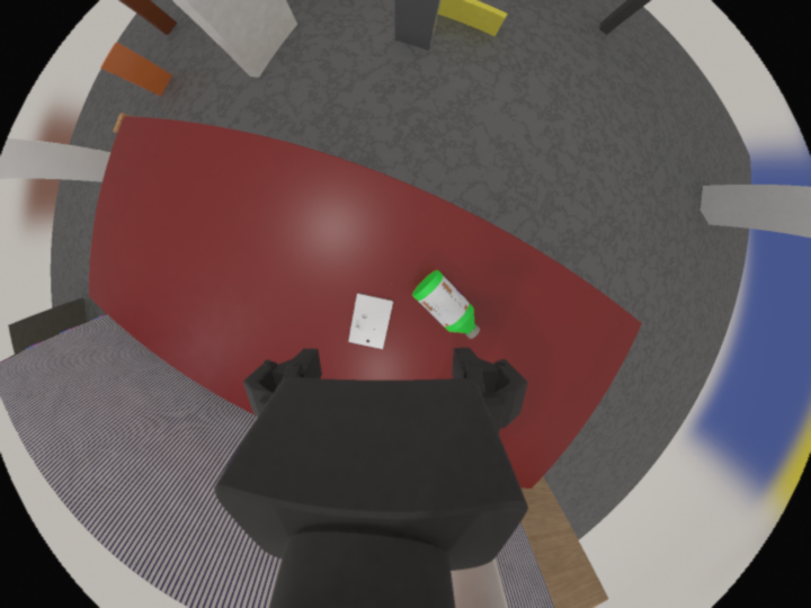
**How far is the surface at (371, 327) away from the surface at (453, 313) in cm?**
17.6 cm

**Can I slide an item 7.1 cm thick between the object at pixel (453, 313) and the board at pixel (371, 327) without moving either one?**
no

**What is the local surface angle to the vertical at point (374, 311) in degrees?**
90°

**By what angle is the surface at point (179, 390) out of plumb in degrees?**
0°

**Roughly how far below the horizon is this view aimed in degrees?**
76°

